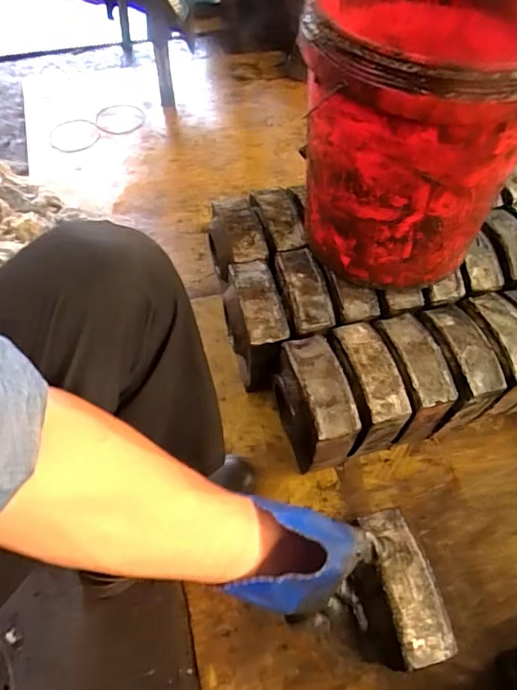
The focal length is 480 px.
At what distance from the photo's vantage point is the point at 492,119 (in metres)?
0.469

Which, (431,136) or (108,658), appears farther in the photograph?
(108,658)

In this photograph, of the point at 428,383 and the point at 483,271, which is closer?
the point at 428,383

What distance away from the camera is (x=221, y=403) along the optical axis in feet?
2.778

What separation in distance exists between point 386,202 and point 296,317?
0.218 m

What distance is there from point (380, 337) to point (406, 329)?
4.2cm

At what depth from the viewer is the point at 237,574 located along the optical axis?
369 mm

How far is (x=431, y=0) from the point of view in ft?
2.147

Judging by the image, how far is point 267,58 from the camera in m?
1.379

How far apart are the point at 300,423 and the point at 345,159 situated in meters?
0.357

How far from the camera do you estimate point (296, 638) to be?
646 millimetres

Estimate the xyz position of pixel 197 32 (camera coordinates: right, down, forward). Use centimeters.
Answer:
(-18.5, -95.7, 147.8)

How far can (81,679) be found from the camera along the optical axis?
0.632 meters

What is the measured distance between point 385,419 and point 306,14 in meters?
0.489

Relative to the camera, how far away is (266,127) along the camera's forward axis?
4.146 ft

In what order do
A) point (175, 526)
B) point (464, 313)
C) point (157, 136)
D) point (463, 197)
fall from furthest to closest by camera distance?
point (157, 136), point (464, 313), point (463, 197), point (175, 526)

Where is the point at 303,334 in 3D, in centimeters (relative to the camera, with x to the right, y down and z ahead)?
(7.0, -1.6, 71.7)

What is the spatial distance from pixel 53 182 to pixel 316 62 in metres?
0.869

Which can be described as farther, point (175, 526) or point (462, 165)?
point (462, 165)

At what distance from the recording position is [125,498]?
12.57 inches

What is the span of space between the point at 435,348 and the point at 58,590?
0.636 metres

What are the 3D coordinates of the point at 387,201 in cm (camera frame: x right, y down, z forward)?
(16.0, -17.8, 58.2)

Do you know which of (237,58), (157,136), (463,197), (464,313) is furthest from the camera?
(237,58)
